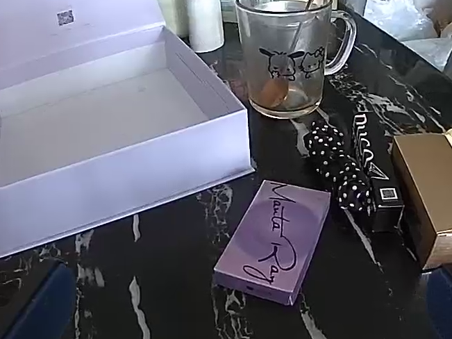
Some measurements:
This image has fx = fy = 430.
the purple box at pixel (266, 259) vs the white box at pixel (100, 121), which is further away
the white box
Estimate the purple box at pixel (266, 259)'s real width, not how big it looks in the image. [m]
0.052 metres
From where this photo was taken, how far away is the gold box at pixel (447, 219), in m?
0.237 metres
Work out how far the purple box at pixel (266, 259) is from the gold box at pixel (447, 219). [m]
0.114 metres
